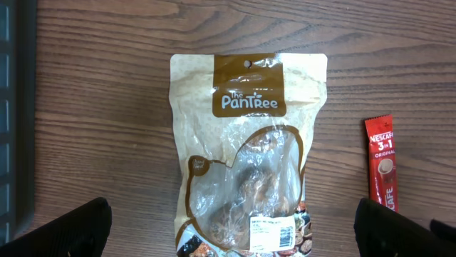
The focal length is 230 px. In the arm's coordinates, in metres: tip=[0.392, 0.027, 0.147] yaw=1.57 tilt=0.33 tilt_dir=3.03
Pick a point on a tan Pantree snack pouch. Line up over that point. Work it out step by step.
Tan Pantree snack pouch: at (245, 157)
Spot straight below the gripper: (222, 146)
Gap right in the picture ≈ 0.022 m
Gap up in the picture ≈ -0.010 m
Picture right, in the arm's axes = (cos(yaw), sin(yaw)) = (cos(1.57), sin(1.57)) = (0.001, 1.000)
Picture up, in the arm's axes = (-sin(yaw), cos(yaw)) = (-1.000, 0.001)
Move = gap right · picture right + gap up · picture up = 0.022 · (0.001, 1.000) + (-0.010) · (-1.000, 0.001) = (0.010, 0.022) m
Goal = tip + move = (0.392, 0.027) + (0.010, 0.022) = (0.402, 0.049) m
Length of the move = √(0.010² + 0.022²) = 0.024 m
Lined up before the move (within 0.02 m)? 0.024 ≥ 0.02, so no
